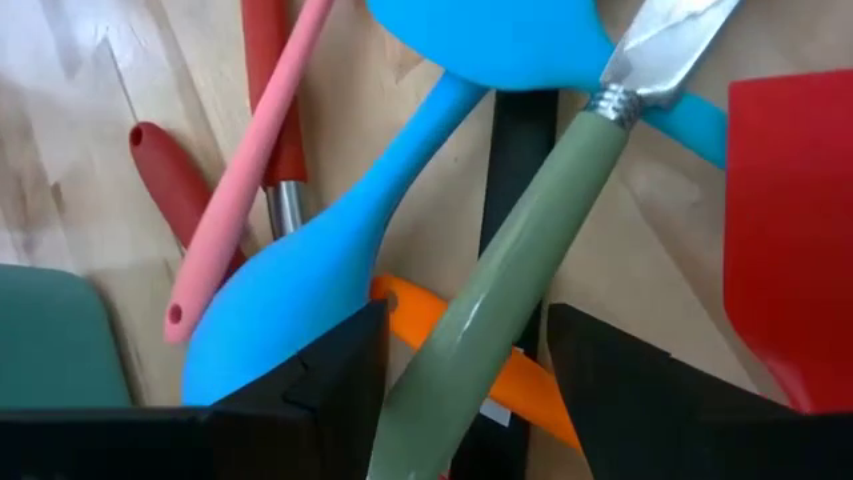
Q: Should the end effector go left or right so it's aligned with the orange utensil @ column 525, row 391?
a) left b) right
A: b)
Q: The red handle @ column 173, row 180 on the left side of the tool?
a) Yes b) No
A: a)
Q: Would you say the teal utensil @ column 440, row 391 is less than 4.7cm from the gripper's fingertips?
a) Yes b) No
A: a)
Q: Where is the orange utensil @ column 525, row 391 vertically relative to where my hand is pointing, in the wrist camera image?
a) 2.7cm up b) 2.7cm down
A: b)
Q: In the wrist camera, up or down from the end effector centerline, how far is the red handle @ column 173, row 180?
A: 1.6cm up
